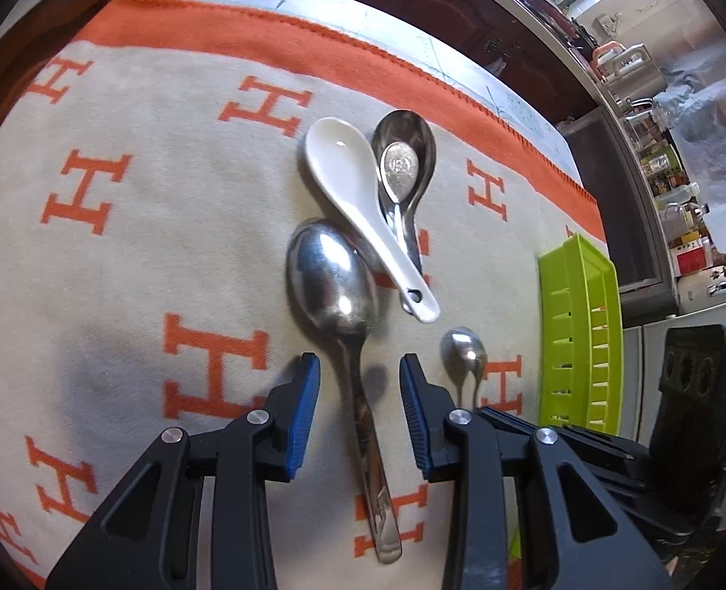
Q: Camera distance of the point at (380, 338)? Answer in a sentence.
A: It's about 5.7 inches away.
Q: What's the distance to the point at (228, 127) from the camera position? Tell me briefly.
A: Roughly 5.0 inches from the viewpoint.
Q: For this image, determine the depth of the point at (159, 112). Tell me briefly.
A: Looks like 4.3 inches.
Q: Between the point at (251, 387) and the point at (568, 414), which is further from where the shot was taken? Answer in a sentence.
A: That would be the point at (568, 414).
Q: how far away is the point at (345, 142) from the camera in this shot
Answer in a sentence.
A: I'd say 5.8 inches.
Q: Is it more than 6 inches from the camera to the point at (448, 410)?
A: nope
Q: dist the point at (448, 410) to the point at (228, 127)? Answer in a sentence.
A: The distance is about 6.5 inches.
